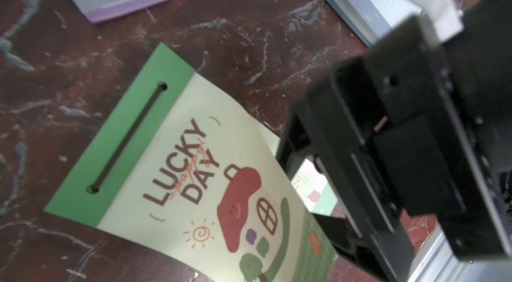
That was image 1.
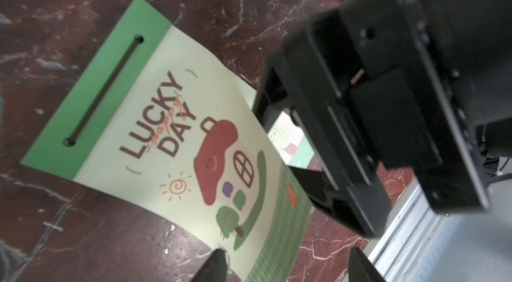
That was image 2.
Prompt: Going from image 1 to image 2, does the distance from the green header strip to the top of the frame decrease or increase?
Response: Decrease

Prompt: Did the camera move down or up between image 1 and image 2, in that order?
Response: Down

